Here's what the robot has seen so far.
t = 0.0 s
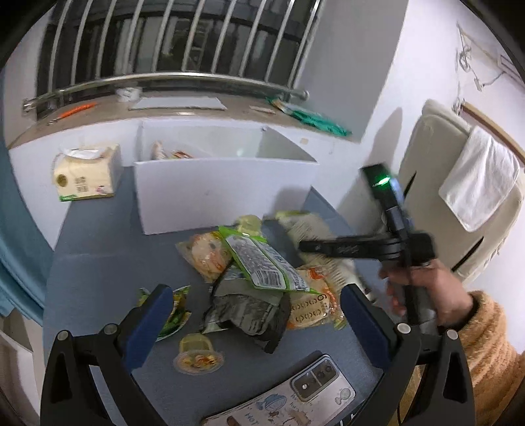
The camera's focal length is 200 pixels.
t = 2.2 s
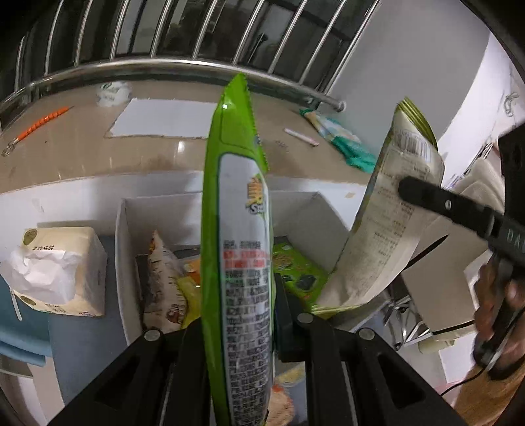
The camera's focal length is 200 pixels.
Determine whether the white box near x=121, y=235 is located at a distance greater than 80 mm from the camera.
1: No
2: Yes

2: Yes

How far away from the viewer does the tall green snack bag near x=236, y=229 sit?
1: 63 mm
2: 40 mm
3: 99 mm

1: 63 mm

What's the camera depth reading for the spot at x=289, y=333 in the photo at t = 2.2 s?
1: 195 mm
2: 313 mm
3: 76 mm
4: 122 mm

3: 76 mm

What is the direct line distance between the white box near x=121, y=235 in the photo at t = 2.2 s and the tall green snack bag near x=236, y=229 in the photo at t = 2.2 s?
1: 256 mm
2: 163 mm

2: 163 mm

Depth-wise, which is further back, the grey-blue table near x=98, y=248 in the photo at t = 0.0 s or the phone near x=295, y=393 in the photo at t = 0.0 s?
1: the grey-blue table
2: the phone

1: the grey-blue table

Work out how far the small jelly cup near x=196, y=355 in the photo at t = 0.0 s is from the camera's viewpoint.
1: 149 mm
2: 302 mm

1: 149 mm

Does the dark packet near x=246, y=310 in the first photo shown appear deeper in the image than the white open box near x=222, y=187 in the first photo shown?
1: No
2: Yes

1: No

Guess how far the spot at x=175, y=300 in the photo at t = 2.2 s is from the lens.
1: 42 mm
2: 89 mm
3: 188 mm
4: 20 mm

3: 188 mm

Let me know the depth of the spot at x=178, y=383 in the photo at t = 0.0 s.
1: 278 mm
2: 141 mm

2: 141 mm

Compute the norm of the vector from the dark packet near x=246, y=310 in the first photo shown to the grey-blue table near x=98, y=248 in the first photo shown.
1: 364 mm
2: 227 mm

2: 227 mm

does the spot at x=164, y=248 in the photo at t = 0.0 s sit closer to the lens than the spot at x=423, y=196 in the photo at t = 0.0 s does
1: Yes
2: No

1: Yes

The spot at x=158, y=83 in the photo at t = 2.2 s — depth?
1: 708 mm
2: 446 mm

2: 446 mm

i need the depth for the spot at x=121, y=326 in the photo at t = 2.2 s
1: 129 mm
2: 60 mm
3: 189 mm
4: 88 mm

3: 189 mm

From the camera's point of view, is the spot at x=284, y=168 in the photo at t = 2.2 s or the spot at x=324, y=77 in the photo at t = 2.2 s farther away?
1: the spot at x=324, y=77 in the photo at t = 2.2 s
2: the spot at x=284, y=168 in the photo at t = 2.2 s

1: the spot at x=324, y=77 in the photo at t = 2.2 s

